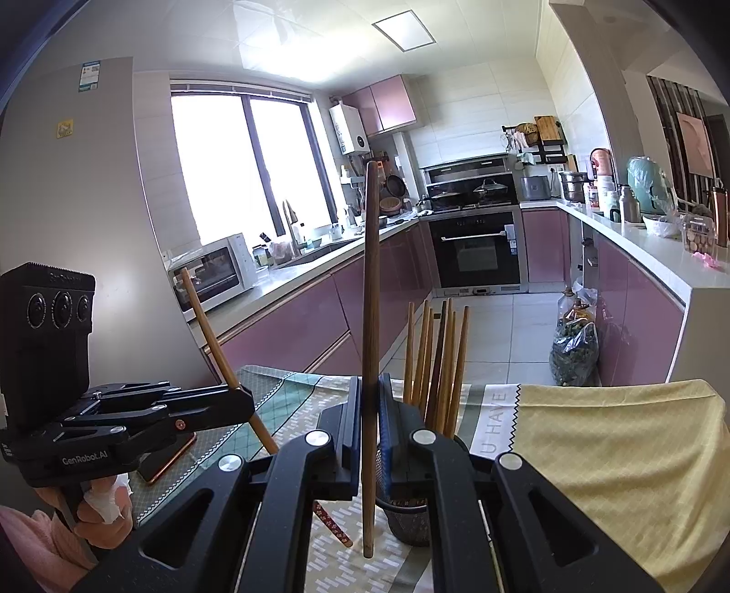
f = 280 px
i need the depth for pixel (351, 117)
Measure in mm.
Close to 2191 mm.
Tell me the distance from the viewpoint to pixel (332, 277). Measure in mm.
Depth: 1299 mm.
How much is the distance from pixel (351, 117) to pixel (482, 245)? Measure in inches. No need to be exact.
Somewhere around 68 in.
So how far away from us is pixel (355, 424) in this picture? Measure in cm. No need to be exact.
The camera is 8 cm from pixel (355, 424).
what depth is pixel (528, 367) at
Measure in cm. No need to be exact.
It's 135 cm away.
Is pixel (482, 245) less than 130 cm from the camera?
No.
